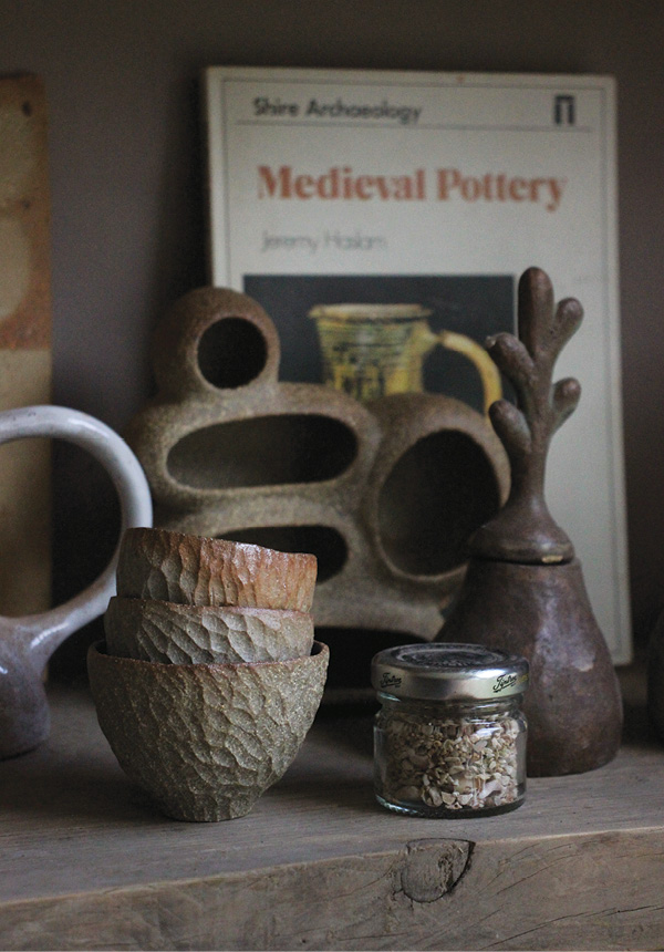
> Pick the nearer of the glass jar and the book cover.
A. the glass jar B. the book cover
A
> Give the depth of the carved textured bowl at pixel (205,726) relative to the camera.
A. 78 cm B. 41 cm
B
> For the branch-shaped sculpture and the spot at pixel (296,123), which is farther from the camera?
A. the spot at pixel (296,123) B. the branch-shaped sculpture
A
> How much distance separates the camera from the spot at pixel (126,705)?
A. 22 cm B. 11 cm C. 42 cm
C
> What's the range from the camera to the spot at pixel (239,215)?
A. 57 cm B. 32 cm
A
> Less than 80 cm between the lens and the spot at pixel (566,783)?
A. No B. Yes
B
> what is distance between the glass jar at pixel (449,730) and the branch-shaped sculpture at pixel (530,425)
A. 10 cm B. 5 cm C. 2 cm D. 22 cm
A
